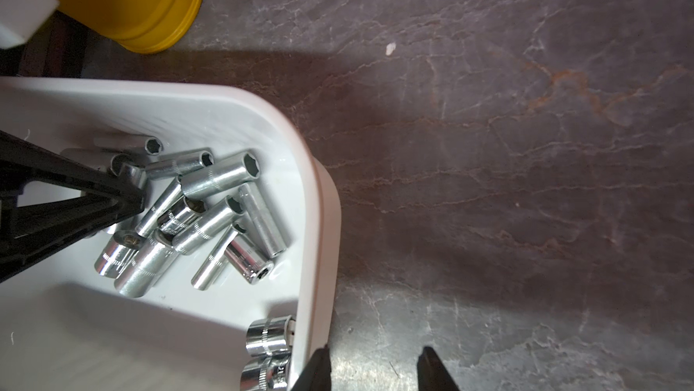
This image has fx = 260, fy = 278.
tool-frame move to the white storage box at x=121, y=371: left: 0.161 m, down: 0.071 m, forward: 0.046 m
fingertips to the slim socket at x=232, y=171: 0.135 m
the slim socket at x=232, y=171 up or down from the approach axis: up
